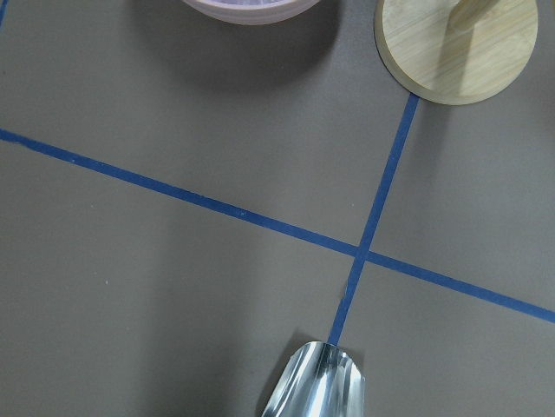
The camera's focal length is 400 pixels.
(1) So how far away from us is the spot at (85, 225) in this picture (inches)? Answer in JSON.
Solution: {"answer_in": 15.0}
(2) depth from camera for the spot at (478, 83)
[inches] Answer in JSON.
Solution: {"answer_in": 14.5}
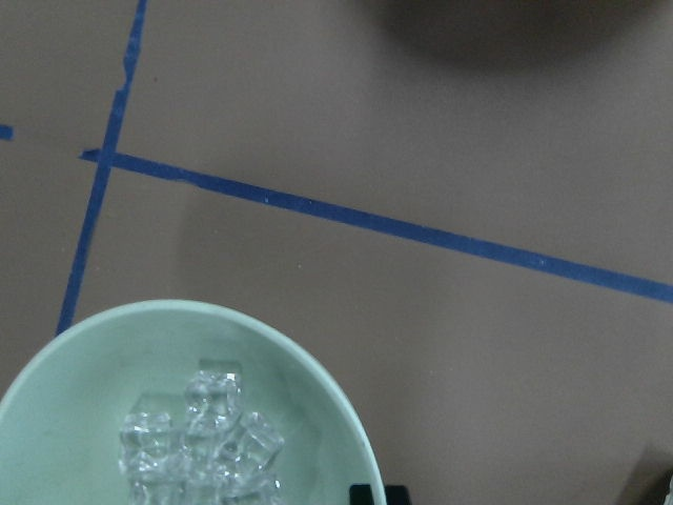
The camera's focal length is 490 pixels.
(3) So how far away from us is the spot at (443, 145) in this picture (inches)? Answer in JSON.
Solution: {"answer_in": 11.5}
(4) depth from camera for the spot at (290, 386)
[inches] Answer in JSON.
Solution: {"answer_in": 8.1}
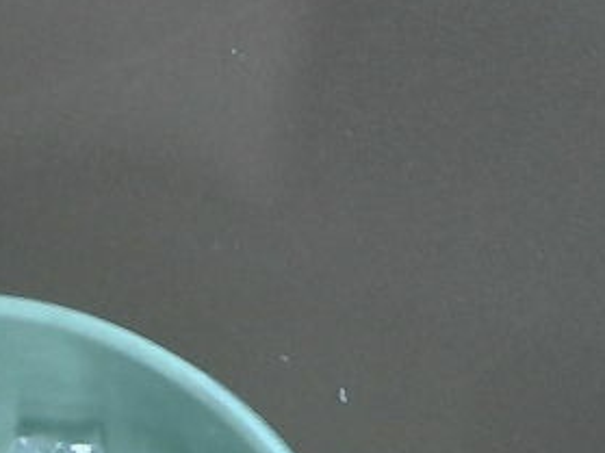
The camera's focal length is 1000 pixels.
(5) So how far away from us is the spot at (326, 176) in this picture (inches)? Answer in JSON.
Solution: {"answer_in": 8.0}
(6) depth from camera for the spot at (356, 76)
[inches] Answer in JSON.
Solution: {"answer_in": 7.9}
